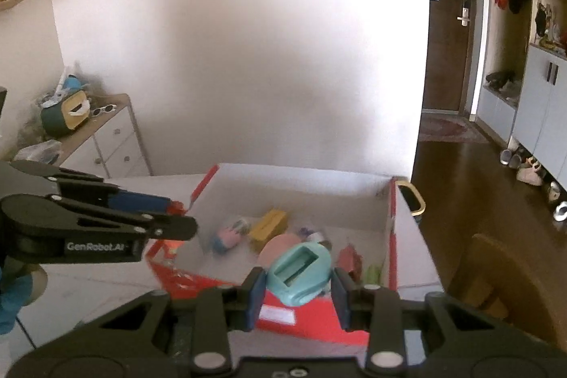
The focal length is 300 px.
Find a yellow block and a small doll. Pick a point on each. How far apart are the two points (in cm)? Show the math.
Yellow block: pixel (268, 228), depth: about 44.7 cm
Small doll: pixel (228, 235), depth: about 44.8 cm
Difference across the image: about 6.3 cm
Depth difference = 44.8 - 44.7 = 0.1 cm
Distance = sqrt(difference across the image^2 + depth difference^2) = sqrt(6.3^2 + 0.1^2) = 6.3 cm
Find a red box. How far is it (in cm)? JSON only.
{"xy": [306, 326], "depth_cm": 31.7}
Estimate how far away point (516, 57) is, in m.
2.012
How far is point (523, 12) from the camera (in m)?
1.686
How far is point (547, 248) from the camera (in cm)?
128.3
